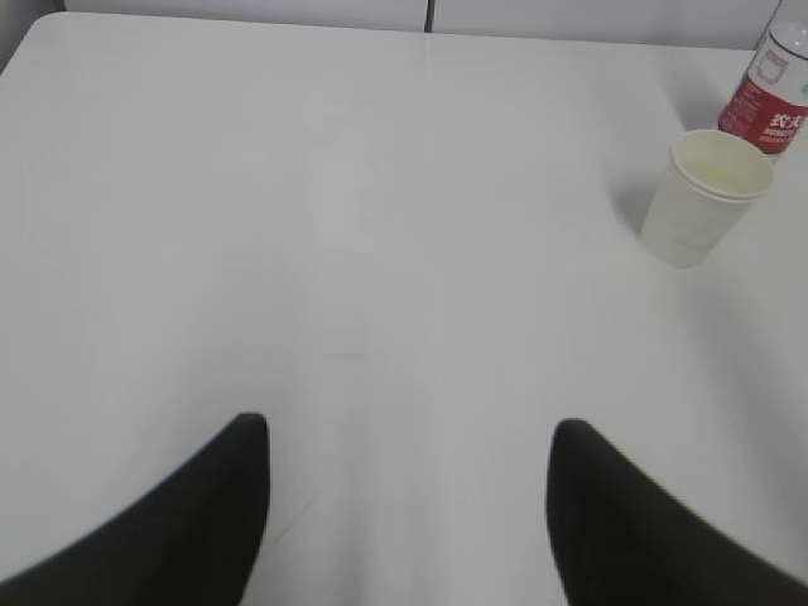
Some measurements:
In reality, the cup at (720, 173) is 0.057 m wide.
The distance between the lens and the bottle at (766, 110) is 0.502 m.
The distance from the camera to the cup at (720, 173) is 0.435 m.
